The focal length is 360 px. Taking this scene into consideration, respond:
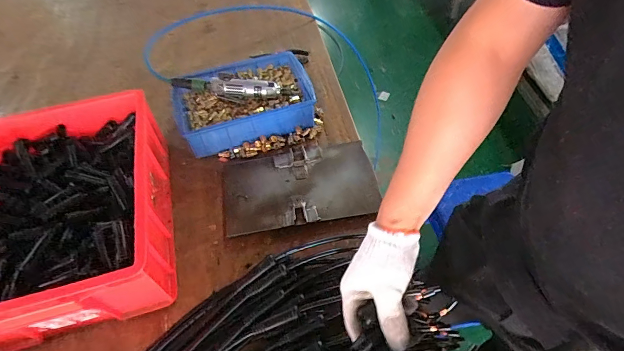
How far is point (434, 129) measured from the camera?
1.334ft

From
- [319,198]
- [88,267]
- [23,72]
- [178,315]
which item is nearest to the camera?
[88,267]

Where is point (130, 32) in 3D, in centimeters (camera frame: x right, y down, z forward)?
(-57.0, -44.8, 112.8)

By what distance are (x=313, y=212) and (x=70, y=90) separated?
31.78 inches

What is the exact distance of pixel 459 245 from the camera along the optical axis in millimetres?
646

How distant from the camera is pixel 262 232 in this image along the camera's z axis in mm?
651

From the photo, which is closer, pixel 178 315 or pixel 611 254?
pixel 611 254

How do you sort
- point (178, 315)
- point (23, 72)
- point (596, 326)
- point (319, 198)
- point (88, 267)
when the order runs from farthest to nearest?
point (23, 72), point (319, 198), point (178, 315), point (88, 267), point (596, 326)

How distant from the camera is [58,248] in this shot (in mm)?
548

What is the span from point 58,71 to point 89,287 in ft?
2.72

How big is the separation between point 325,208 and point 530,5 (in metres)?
0.45

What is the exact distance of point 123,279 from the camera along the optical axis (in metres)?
0.48

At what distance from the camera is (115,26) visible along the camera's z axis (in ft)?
3.82

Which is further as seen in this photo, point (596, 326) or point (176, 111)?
point (176, 111)

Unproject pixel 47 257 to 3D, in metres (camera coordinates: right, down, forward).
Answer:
(-0.390, 0.121, 0.530)

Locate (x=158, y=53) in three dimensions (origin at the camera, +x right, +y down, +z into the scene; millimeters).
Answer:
(-436, -345, 1019)

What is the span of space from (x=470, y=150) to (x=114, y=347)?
575 mm

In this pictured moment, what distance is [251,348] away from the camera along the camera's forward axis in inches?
20.51

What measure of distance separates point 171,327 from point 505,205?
54.2 centimetres

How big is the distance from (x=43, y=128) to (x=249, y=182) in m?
0.41

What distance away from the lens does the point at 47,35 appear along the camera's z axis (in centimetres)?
114.4

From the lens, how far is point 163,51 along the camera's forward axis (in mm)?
1021

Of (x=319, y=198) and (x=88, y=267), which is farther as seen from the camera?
(x=319, y=198)
